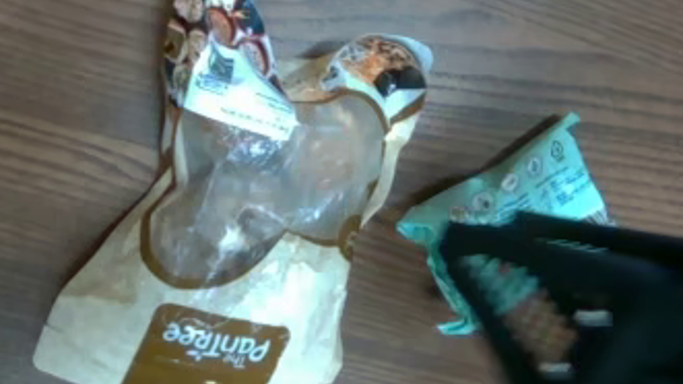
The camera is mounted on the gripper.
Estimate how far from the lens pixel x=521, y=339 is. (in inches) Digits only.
8.9

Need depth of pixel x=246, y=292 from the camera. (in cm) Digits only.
31.6

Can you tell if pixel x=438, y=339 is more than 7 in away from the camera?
yes

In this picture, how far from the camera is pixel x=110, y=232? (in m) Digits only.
0.333

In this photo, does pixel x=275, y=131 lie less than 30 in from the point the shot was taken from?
yes

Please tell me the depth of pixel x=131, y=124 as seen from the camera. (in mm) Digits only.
331

